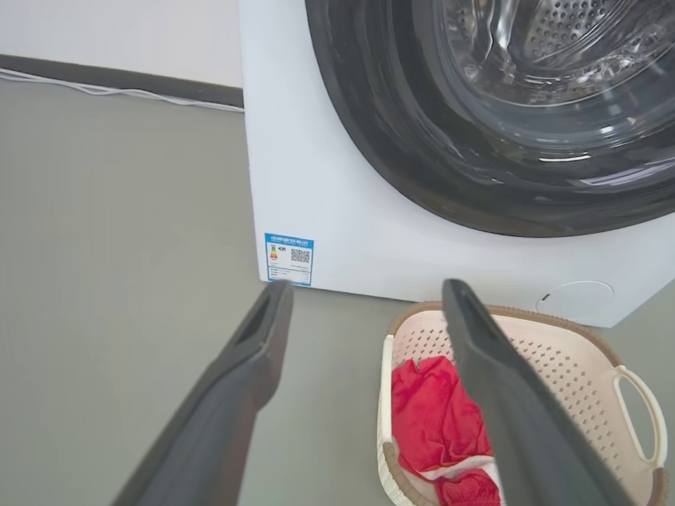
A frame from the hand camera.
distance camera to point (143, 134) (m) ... 0.877
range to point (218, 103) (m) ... 0.990
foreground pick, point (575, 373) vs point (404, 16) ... point (404, 16)
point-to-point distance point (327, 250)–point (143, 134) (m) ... 0.613
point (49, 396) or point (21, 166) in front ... point (49, 396)
